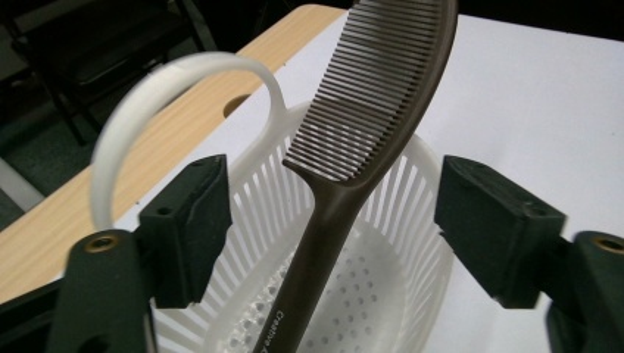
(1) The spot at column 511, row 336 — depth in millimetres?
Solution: 172
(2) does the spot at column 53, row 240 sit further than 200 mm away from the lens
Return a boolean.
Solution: True
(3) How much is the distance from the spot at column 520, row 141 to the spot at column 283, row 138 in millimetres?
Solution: 212
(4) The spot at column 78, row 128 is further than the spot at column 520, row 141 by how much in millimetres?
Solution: 1043
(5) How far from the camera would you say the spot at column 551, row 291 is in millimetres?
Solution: 71
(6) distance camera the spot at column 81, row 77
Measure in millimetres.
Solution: 805
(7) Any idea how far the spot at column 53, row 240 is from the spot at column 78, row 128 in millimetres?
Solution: 1317
